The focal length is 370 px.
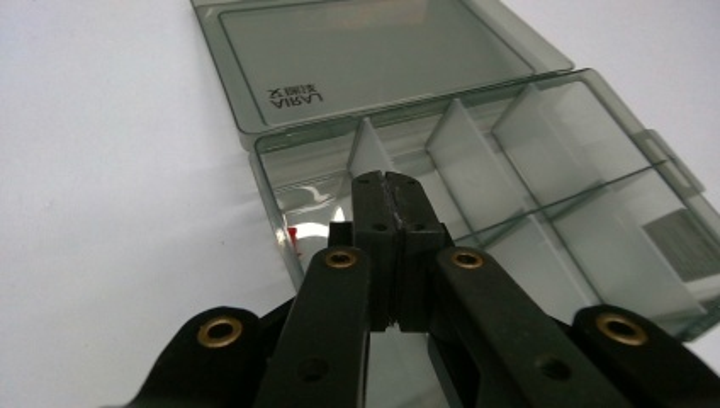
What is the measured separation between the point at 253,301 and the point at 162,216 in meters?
0.057

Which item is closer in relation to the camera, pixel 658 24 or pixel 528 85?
pixel 528 85

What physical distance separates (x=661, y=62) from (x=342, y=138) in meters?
0.303

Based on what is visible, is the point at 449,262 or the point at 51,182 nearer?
the point at 449,262

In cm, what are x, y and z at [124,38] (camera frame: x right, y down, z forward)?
(-13.2, -9.3, 20.5)

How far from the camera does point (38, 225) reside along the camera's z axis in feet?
0.499

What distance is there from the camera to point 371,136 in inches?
6.19

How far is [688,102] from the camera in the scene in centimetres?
28.5

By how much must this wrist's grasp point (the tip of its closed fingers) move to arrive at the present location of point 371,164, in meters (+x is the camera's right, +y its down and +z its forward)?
(-0.005, -0.020, 0.054)

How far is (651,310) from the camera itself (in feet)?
0.542

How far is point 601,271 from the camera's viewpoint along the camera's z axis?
183 mm

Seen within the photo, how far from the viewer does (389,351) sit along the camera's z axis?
15.6 cm

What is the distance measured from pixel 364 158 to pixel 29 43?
0.607 ft

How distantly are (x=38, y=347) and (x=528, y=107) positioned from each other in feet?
0.786

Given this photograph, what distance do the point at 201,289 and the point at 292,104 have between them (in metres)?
0.100

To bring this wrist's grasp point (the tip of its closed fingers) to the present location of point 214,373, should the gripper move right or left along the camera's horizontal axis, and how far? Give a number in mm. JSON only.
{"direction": "left", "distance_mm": 31}

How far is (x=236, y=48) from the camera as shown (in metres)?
0.208

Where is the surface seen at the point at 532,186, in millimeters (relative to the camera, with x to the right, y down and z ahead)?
(98, -10, 209)

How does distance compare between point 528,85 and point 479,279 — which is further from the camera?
point 528,85

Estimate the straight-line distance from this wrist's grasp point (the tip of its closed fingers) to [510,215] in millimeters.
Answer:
75

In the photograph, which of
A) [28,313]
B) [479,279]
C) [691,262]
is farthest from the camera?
[691,262]

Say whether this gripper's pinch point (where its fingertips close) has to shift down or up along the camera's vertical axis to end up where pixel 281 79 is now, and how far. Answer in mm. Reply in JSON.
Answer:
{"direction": "up", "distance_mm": 70}

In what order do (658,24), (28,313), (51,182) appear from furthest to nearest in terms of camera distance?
(658,24) → (51,182) → (28,313)

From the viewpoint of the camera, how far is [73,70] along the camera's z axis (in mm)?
189

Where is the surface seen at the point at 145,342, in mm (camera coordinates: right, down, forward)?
(-83, 53, 141)

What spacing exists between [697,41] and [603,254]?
29.2 cm

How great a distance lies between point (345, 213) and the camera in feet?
0.596
